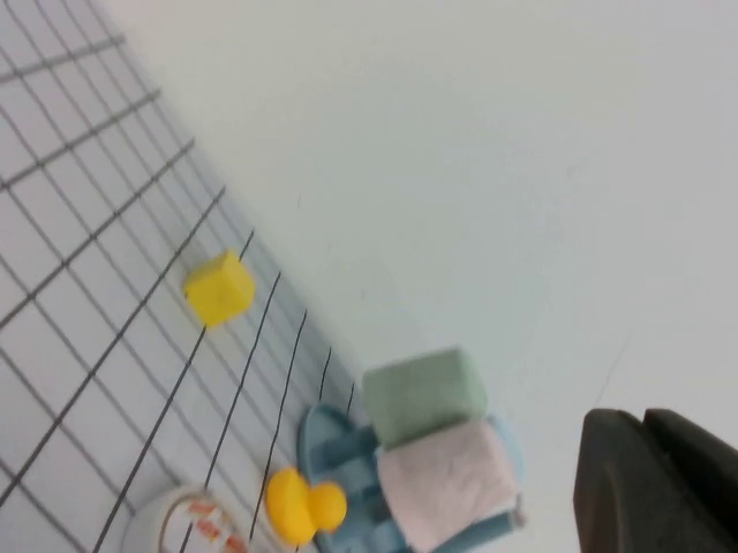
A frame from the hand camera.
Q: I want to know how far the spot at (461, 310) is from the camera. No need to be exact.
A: 72 centimetres
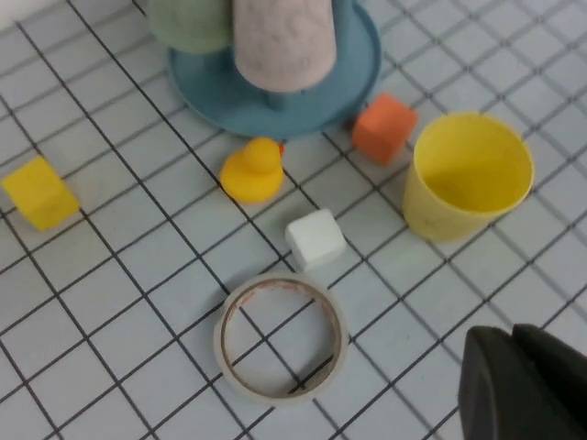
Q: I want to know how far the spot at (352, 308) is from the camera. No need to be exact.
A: 42 centimetres
